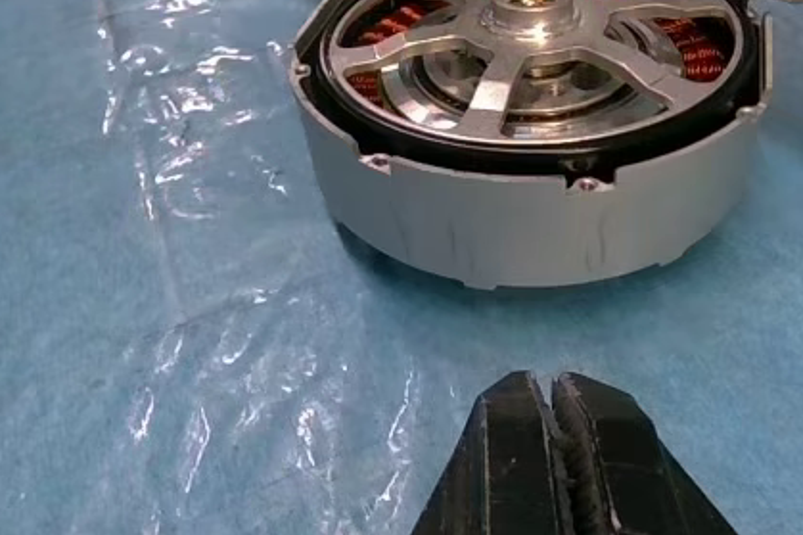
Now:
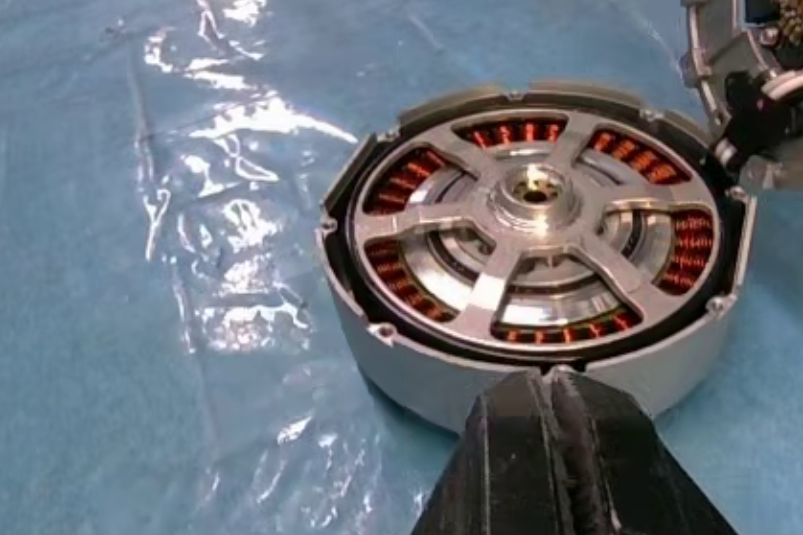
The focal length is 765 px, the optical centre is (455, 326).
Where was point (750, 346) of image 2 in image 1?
[768, 204]
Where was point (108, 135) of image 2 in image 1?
[63, 16]
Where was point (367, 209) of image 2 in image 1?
[342, 45]
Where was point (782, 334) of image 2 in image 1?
[802, 193]
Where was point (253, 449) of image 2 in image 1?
[221, 312]
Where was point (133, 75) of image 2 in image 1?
out of view
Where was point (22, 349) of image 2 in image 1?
out of view
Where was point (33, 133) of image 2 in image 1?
out of view
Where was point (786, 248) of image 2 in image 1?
[802, 113]
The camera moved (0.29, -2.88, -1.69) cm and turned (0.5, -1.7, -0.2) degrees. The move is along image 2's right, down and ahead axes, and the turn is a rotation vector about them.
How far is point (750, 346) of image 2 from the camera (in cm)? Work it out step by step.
Same point in image 1: (768, 204)
Lens distortion: small
With the camera's turn undone = (768, 204) rotated by (-0.5, 1.7, 0.2) degrees = (795, 210)
Disparity in y = 210 - 346 = -136 px
Pixels from centre = 210 - 326 = -116 px
Depth = (focal length * move down - pixels from centre * move ahead) / disparity = (765 * (-2.88) - (-116) * (-1.69)) / (-136) = (-2203.2 - 196.04) / (-136) = -2399.24 / (-136) = 17.6 cm
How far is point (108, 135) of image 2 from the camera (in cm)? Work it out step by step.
Same point in image 1: (63, 16)
Lens distortion: small
With the camera's turn undone = (63, 16) rotated by (-0.5, 1.7, 0.2) degrees = (94, 27)
Disparity in y = 27 - 135 = -108 px
Pixels from centre = 27 - 326 = -299 px
Depth = (focal length * move down - pixels from centre * move ahead) / disparity = (765 * (-2.88) - (-299) * (-1.69)) / (-108) = (-2203.2 - 505.31) / (-108) = -2708.51 / (-108) = 25.1 cm
